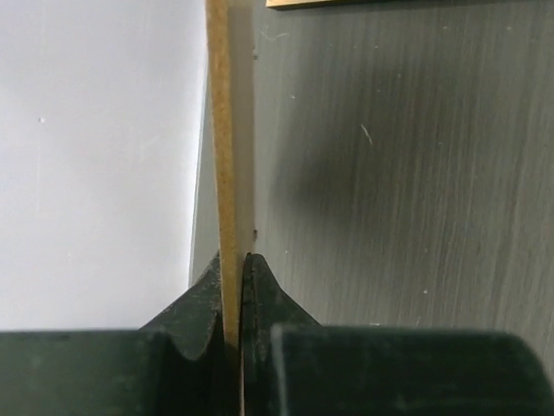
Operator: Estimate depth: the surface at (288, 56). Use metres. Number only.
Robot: 0.527
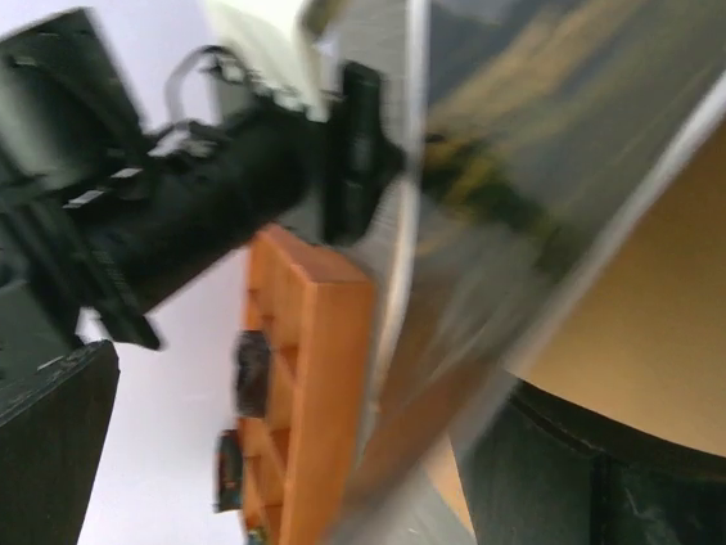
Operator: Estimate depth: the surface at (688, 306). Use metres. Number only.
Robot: 0.182
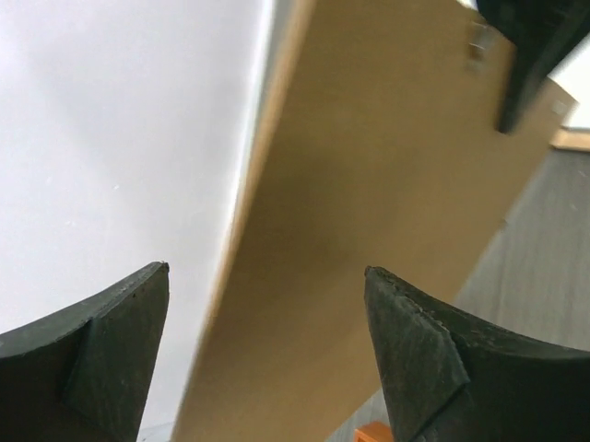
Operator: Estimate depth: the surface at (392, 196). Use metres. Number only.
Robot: 0.165
